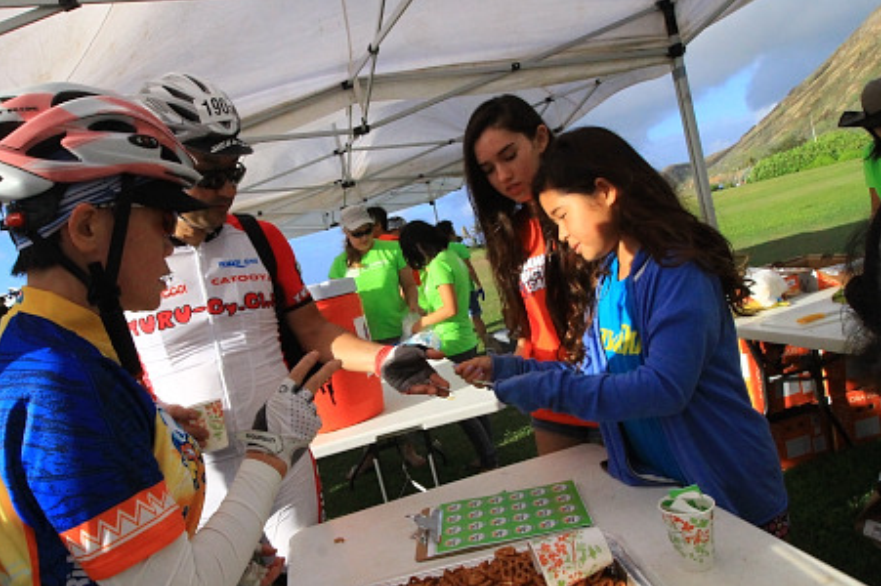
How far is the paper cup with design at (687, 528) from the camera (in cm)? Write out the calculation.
Opposite edges: (686, 487), (699, 570)
Actual size ≈ 19.4 cm
Size in the image = √((699 - 686)² + (570 - 487)²) = 84 px
Focal length ≈ 660 px
Distance from the camera = focal length · actual size / size in the image = 660 · 19.4 / 84 = 152.4 cm
